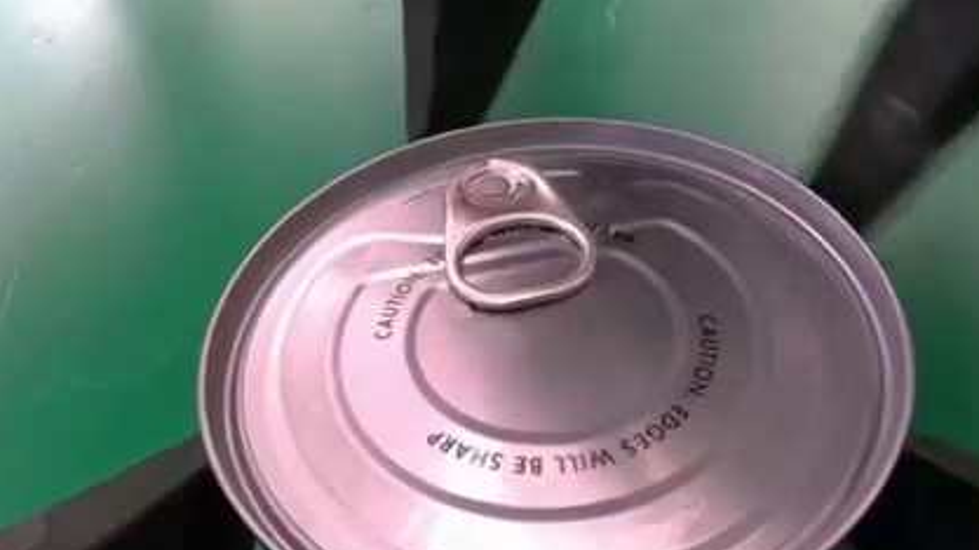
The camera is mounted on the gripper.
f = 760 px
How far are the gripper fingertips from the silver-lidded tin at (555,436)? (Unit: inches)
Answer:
1.1
